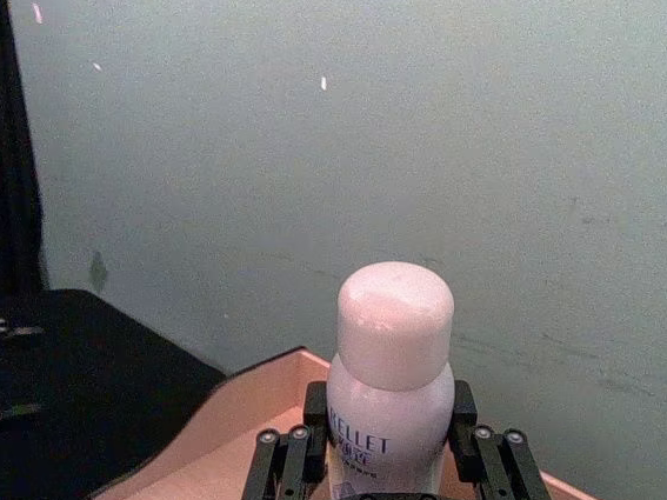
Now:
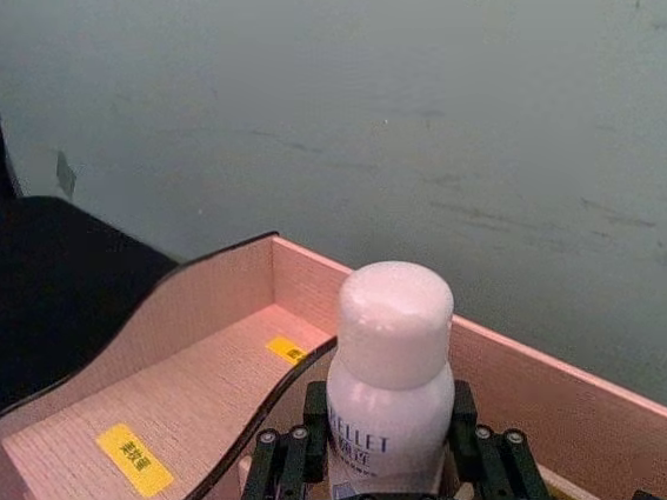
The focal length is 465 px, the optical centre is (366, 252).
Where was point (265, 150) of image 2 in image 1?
[290, 271]
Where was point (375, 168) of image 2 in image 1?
hidden
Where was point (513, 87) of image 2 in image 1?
[490, 248]
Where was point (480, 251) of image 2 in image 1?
[466, 367]
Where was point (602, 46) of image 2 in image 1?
[551, 229]
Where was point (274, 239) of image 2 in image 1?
[302, 353]
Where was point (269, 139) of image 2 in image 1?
[295, 263]
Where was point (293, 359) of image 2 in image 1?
hidden
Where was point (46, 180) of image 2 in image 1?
[78, 274]
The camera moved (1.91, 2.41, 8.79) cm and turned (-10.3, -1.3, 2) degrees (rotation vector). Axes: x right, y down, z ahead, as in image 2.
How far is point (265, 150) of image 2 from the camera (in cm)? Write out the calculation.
Match in image 1: (290, 271)
Lens distortion: small
Corrected for the turn = (290, 271) rotated by (10.3, 1.3, -2) degrees = (299, 190)
Shift in y = 190 − 150 = 40 px
Pixels from centre = 190 − 252 = -62 px
Depth = (focal length × move down − pixels from centre × move ahead) ÷ shift = (465 × 2.41 − (-62) × 8.79) ÷ 40 = (1120.65 − (-544.98)) ÷ 40 = 1665.63 ÷ 40 = 41.6 cm
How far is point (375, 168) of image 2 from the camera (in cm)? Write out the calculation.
Match in image 1: hidden, so can't triangulate
Estimated depth ≈ 34.6 cm
